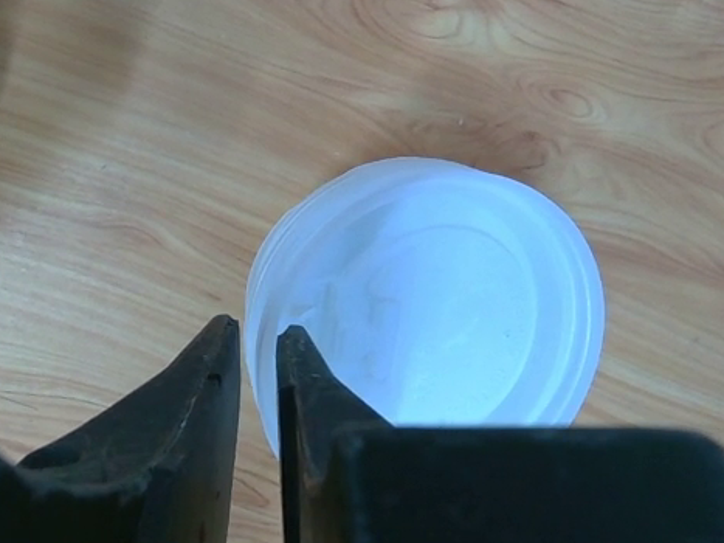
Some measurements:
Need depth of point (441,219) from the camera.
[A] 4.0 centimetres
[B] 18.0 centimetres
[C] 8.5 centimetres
B
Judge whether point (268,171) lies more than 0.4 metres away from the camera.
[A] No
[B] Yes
A
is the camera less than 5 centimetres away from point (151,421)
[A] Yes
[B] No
B
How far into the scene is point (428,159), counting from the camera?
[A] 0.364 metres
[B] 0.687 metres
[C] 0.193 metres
C
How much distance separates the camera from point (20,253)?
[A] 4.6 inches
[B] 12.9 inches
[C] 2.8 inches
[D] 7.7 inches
D
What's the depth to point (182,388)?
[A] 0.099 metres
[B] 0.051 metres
A
